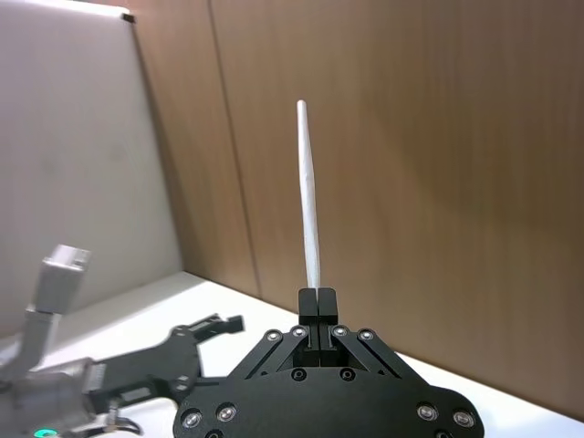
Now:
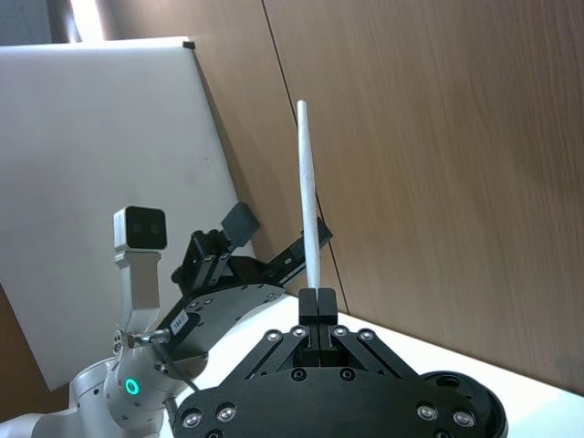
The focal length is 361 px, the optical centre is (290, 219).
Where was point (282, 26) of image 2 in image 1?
[223, 18]
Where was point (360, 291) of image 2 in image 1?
[273, 277]
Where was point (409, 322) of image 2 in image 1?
hidden
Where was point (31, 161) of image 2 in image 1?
out of view
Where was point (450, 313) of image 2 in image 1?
hidden
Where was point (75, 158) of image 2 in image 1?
out of view
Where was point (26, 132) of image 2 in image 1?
out of view
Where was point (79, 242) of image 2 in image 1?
out of view
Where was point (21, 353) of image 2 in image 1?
out of view
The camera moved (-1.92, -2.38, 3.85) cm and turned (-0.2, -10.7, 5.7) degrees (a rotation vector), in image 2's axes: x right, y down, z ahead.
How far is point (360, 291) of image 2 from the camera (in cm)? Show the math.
Same point in image 1: (273, 277)
Lens distortion: small
Corrected for the turn = (273, 277) rotated by (0.2, 10.7, -5.7) degrees = (347, 274)
Parallax in y = 274 - 291 = -17 px
Pixels from centre = 274 - 219 = 55 px
Depth = (focal length * move down - pixels from centre * move ahead) / parallax = (361 * (-2.38) - 55 * 3.85) / (-17) = (-859.18 - 211.75) / (-17) = -1070.93 / (-17) = 63.0 cm
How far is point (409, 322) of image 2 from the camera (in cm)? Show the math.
Same point in image 1: hidden, so can't triangulate
Depth: about 54.9 cm
